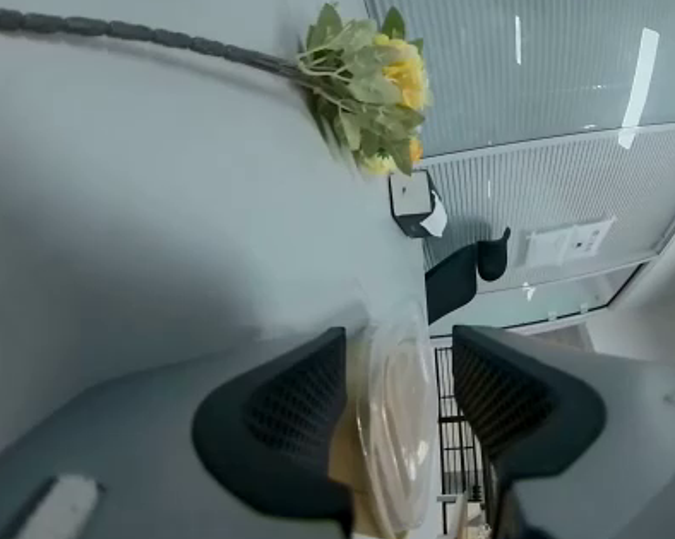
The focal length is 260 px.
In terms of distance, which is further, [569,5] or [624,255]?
[624,255]

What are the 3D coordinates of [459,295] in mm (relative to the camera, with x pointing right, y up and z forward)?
(550, -137, 1115)

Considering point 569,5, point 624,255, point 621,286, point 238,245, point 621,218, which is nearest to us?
point 238,245

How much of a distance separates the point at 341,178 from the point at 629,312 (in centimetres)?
345.7

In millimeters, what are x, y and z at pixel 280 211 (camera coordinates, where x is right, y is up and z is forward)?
(-32, 31, 143)

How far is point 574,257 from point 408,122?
1590 mm

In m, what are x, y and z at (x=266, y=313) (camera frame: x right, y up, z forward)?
(-0.033, -0.021, 0.128)

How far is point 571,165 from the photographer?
2.129 ft

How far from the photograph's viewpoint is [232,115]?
10.7 cm

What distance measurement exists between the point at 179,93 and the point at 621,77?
3.484ft

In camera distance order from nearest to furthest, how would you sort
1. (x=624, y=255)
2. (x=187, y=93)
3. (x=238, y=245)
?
1. (x=187, y=93)
2. (x=238, y=245)
3. (x=624, y=255)

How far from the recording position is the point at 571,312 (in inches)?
72.77

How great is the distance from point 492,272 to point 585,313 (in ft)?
5.917

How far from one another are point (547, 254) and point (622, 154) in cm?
67.5

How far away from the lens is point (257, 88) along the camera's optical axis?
121mm

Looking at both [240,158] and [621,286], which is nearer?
[240,158]

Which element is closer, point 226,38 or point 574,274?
point 226,38

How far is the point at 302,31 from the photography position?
0.160 metres

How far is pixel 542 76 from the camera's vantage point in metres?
0.439

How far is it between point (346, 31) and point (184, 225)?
14.6 cm

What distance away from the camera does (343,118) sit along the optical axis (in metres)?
0.170

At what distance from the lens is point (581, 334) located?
2.082 meters

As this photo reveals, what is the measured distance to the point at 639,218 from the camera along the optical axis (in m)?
0.768
